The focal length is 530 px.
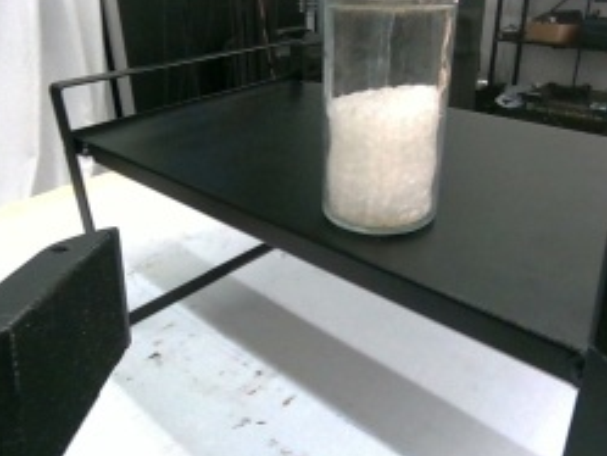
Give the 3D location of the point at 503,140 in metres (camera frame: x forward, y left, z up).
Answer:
(0.306, -0.116, 0.051)

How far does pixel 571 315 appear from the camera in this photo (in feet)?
0.522

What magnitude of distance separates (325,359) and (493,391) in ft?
0.358

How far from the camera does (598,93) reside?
2813 mm

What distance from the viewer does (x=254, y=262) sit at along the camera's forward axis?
1.562ft

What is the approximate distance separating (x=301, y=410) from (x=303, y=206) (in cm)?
15.0

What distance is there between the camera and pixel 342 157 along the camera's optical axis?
0.201 m

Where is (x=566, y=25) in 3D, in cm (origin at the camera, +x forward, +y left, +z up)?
(263.4, -133.1, 102.3)

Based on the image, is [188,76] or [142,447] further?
[188,76]

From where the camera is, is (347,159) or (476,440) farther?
(476,440)

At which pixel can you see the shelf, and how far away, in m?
(525, 223), 0.213 m

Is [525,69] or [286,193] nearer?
[286,193]

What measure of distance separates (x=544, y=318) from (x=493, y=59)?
3.304 metres

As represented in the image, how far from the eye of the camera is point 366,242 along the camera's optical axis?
0.671ft

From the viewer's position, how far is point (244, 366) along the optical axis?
357mm

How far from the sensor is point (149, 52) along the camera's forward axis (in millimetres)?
1956

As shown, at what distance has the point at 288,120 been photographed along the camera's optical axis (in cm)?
35.1

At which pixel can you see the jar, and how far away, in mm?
[388, 86], 181 mm

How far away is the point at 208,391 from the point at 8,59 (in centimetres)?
165.4
